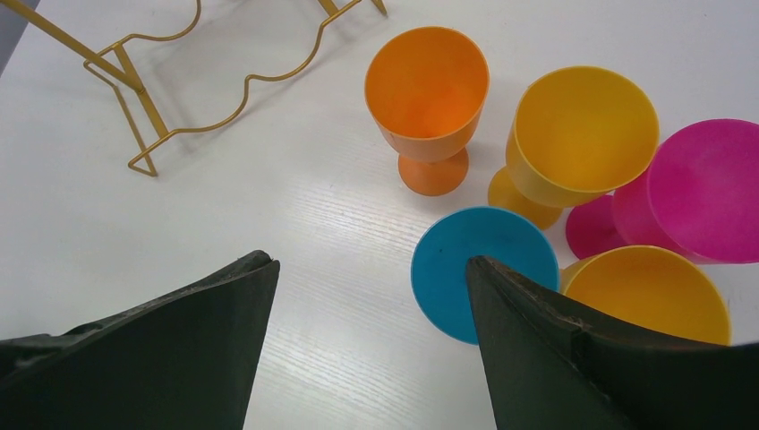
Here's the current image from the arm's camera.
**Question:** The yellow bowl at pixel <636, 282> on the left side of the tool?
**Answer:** no

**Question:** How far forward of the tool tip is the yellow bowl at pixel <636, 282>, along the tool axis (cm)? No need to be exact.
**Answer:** 4

